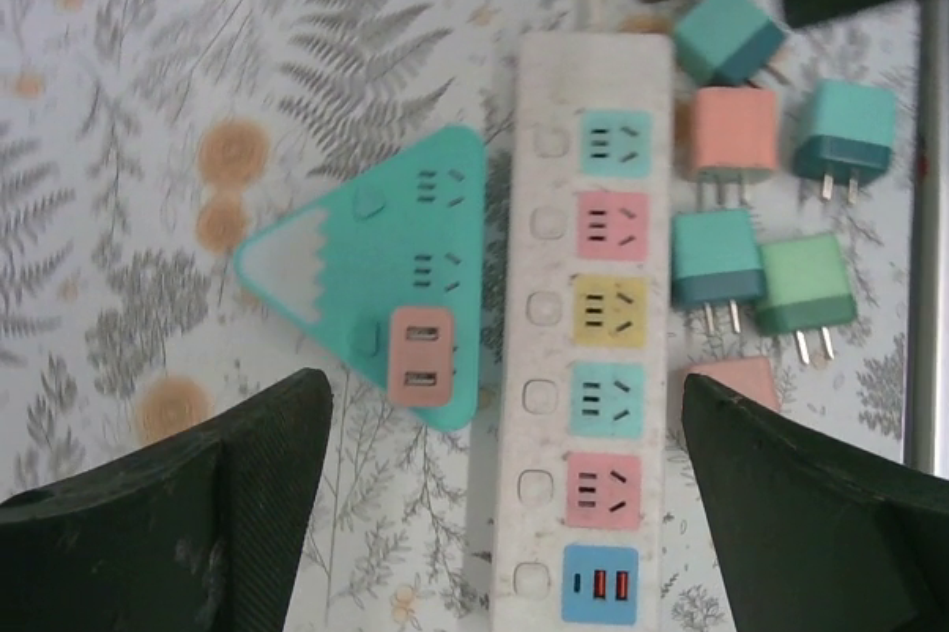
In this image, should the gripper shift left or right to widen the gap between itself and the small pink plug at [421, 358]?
right
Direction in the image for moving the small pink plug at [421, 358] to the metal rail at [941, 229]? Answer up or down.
up
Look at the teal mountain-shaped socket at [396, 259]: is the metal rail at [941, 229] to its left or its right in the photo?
right
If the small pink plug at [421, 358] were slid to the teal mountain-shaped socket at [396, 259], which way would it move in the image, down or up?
up
